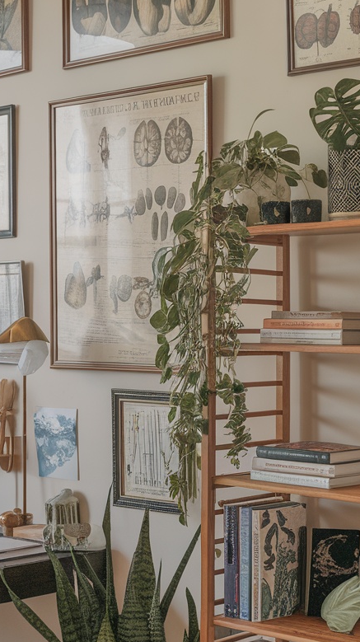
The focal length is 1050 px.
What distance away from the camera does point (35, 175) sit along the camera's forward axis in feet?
11.3

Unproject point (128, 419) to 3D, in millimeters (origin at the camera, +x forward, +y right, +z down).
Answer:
(3164, -156, 296)

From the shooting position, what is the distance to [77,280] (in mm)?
3294

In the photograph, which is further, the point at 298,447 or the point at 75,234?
the point at 75,234

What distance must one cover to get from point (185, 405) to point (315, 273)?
0.52 meters

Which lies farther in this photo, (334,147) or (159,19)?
(159,19)

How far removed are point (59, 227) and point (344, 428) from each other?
3.90ft

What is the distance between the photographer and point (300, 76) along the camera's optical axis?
274cm

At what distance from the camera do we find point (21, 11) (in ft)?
11.4

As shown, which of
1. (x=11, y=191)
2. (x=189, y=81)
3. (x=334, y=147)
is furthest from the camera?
(x=11, y=191)

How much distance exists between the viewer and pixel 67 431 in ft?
11.0

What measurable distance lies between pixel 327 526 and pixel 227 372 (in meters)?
0.47

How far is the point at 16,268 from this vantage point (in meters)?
3.49

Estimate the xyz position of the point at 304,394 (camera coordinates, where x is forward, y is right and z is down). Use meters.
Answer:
(2.78, 0.33, 0.19)

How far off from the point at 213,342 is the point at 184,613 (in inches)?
38.2

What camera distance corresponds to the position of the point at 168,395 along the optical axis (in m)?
3.03

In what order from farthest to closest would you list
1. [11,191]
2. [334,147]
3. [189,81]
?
[11,191], [189,81], [334,147]

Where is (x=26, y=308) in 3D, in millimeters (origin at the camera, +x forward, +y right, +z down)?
(3469, -507, -41)

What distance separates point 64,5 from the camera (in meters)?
3.32

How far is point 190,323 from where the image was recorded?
2.56 m

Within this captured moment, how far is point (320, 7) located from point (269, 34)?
0.57 feet

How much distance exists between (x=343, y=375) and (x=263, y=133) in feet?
2.25

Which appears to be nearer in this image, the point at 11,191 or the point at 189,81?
the point at 189,81
